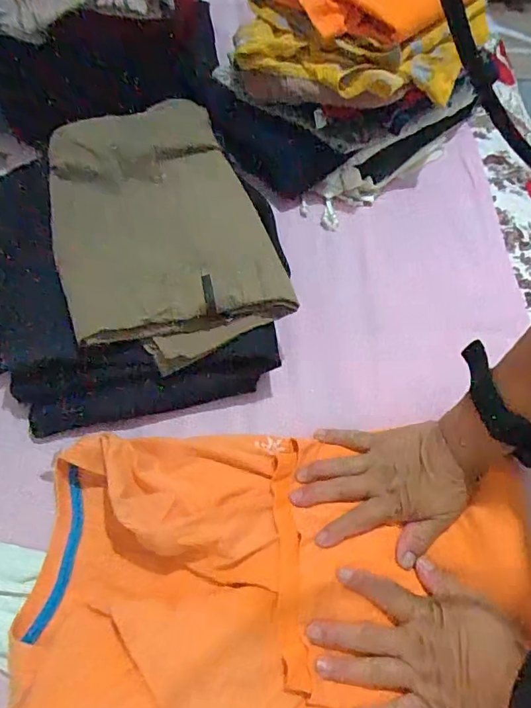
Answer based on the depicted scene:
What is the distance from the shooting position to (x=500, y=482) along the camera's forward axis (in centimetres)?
43.6

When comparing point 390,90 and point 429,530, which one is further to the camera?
point 390,90

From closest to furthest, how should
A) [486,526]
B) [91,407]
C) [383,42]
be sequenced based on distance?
[486,526] < [91,407] < [383,42]

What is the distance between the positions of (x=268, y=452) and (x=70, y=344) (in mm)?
205

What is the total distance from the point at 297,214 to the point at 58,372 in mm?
330

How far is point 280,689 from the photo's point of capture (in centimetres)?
36.3

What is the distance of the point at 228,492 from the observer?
0.432 meters

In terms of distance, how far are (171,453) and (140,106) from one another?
1.377ft

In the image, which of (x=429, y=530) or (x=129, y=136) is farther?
(x=129, y=136)

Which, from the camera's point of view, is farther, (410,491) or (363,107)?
(363,107)

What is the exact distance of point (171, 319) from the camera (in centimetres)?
45.1

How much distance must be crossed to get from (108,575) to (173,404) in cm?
15.7

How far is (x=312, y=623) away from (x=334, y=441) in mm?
157

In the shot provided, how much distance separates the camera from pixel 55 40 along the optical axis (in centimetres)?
54.2

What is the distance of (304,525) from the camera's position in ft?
1.414

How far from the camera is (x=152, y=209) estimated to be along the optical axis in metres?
0.503

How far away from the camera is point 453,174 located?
26.69 inches

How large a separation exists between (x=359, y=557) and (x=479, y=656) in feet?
0.350

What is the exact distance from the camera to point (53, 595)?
37.5 centimetres

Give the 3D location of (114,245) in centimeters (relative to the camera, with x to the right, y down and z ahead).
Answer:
(-14.3, -10.3, 47.8)

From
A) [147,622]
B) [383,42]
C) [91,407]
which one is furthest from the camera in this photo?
[383,42]

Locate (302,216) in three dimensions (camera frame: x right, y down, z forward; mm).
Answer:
(45, -166, 610)

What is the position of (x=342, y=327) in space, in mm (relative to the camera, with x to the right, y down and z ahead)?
(84, -28, 547)
